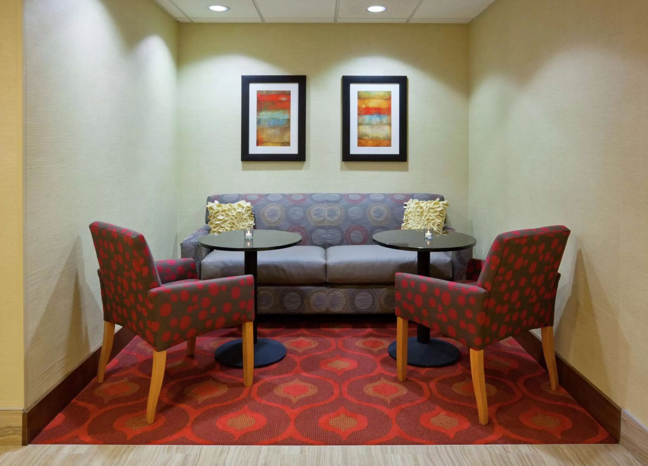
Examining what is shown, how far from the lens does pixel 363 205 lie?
450 centimetres

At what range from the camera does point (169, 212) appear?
4.43m

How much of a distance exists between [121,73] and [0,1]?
118 centimetres

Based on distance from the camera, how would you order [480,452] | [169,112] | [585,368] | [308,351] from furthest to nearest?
[169,112], [308,351], [585,368], [480,452]

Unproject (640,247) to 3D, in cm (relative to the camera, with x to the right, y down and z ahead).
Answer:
(135, 6, 215)

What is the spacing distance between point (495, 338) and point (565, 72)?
1.55 metres

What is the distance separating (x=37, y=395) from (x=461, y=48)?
13.9 ft

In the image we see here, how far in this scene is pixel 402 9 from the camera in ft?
13.7

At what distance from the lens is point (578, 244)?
266 centimetres

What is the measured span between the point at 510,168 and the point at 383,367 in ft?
5.66

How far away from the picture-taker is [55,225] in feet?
8.19

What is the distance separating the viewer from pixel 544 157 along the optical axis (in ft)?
10.1

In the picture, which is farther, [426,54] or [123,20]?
[426,54]

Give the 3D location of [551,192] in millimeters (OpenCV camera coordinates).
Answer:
(1354, -241, 2998)

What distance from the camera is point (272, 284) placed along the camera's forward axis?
3803 millimetres

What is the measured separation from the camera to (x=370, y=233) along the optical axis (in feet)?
14.5

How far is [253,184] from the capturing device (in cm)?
469

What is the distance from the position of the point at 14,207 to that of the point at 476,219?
11.7ft

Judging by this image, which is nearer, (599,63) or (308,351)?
(599,63)

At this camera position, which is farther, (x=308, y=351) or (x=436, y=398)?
(x=308, y=351)

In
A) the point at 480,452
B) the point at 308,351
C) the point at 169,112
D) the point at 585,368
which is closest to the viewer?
the point at 480,452

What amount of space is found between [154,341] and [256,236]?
3.76 feet

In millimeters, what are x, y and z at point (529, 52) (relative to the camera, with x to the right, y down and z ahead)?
(1356, -1193, 3322)
